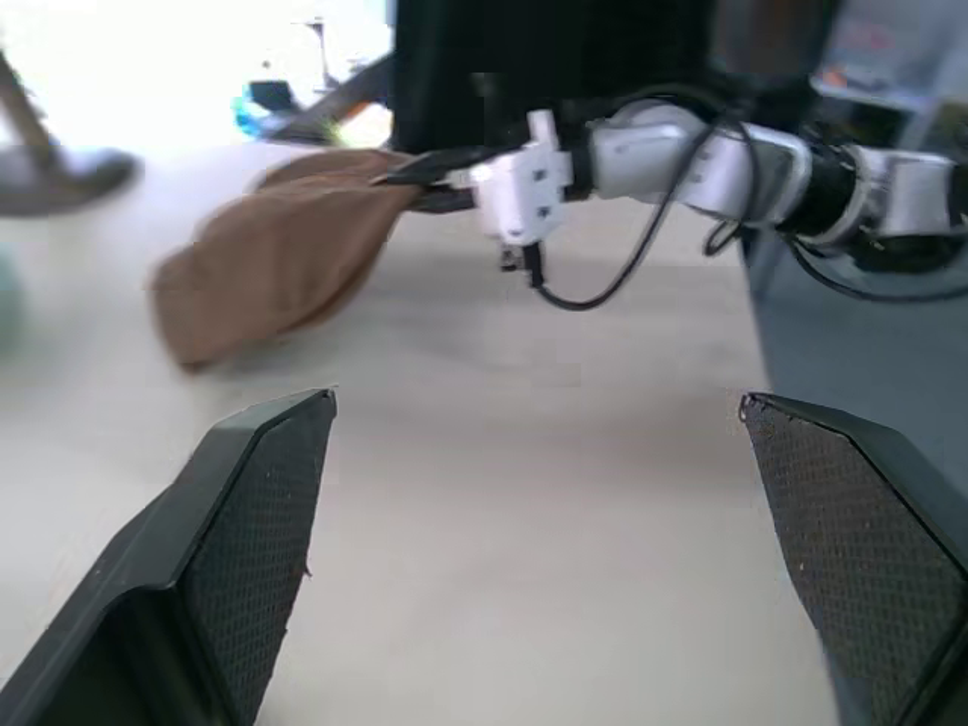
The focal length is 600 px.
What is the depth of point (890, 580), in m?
0.07
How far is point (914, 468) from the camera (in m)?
0.07
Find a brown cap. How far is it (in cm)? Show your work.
Pixel: (274, 265)
Opposite edges: (168, 344), (377, 186)
Apparent size = √((377 - 168)² + (344 - 186)²) = 262 px
Physical size ≈ 18.2 cm
Distance = focal length × physical size / apparent size = 600 × 18.2 / 262 = 41.7 cm
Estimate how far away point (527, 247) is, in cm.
36.4
